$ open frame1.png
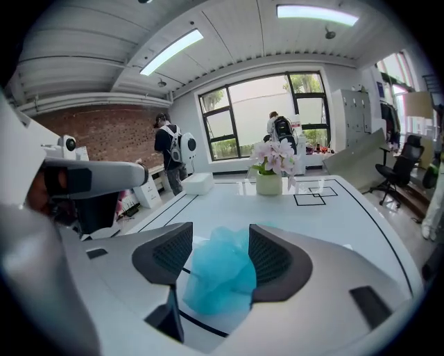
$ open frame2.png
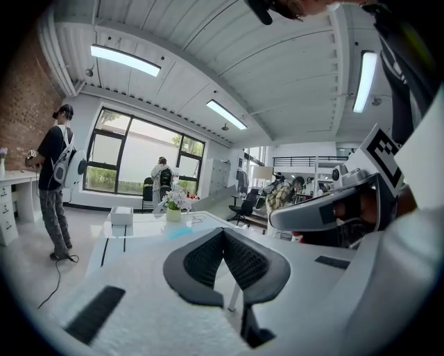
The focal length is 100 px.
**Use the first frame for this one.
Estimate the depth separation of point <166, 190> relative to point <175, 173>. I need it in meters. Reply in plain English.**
Around 1.27 m deeper.

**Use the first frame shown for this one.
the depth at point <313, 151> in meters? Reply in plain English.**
Around 2.12 m.

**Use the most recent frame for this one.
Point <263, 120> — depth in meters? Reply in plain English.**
About 2.56 m.

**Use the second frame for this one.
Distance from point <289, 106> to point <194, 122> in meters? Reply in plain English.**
It's about 2.71 m.

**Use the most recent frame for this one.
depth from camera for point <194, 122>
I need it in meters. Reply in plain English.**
About 3.13 m from the camera.

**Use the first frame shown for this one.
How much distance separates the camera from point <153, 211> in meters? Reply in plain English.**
1.87 m, roughly.

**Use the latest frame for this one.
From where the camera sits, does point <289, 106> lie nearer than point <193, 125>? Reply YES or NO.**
YES.

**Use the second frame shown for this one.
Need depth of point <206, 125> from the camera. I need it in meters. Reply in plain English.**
It's 3.29 m away.

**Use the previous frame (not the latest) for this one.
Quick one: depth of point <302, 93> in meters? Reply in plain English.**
It's roughly 1.86 m from the lens.

